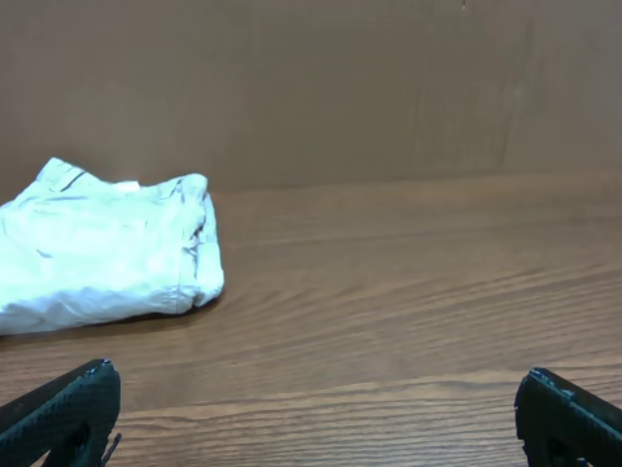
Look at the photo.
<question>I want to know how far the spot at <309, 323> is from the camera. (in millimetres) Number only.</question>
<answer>360</answer>
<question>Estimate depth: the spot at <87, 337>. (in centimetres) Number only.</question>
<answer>35.2</answer>
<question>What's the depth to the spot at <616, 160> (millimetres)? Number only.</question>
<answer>649</answer>
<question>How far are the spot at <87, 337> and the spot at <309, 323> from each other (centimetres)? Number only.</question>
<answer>18.4</answer>
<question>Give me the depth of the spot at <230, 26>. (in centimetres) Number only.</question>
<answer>50.0</answer>
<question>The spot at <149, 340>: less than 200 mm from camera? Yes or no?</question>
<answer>No</answer>
